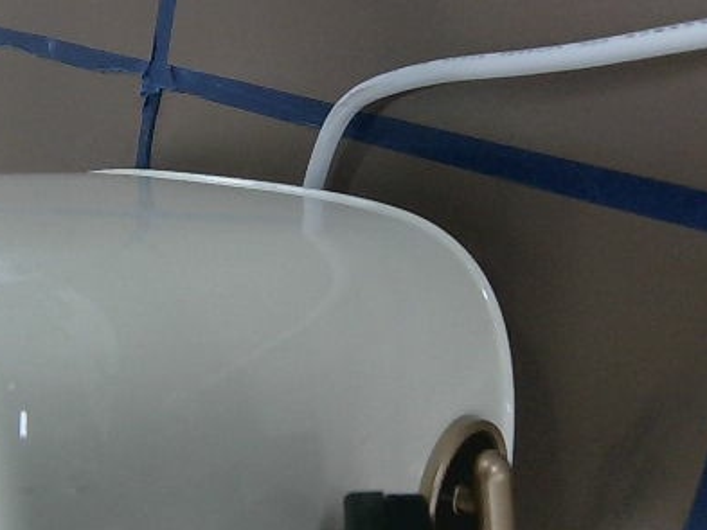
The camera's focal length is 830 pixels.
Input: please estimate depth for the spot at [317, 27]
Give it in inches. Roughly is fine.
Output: 11 inches
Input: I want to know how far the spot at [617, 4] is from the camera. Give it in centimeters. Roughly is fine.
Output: 22 centimeters
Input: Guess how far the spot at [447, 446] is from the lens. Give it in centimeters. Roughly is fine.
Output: 20 centimeters
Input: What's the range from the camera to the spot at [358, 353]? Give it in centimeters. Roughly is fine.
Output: 18 centimeters
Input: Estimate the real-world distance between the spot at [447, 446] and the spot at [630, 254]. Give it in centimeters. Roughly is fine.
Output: 7 centimeters
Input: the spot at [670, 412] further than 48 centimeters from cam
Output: no
